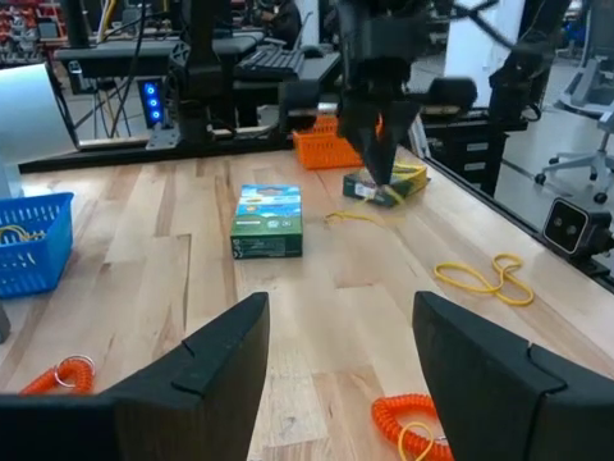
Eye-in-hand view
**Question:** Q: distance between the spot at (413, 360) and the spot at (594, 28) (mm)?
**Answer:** 3200 millimetres.

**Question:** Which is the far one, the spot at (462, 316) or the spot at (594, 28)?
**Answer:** The spot at (594, 28).

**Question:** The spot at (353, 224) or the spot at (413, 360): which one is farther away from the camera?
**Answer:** The spot at (353, 224).

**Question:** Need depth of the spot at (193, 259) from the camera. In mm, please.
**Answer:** 427 millimetres.

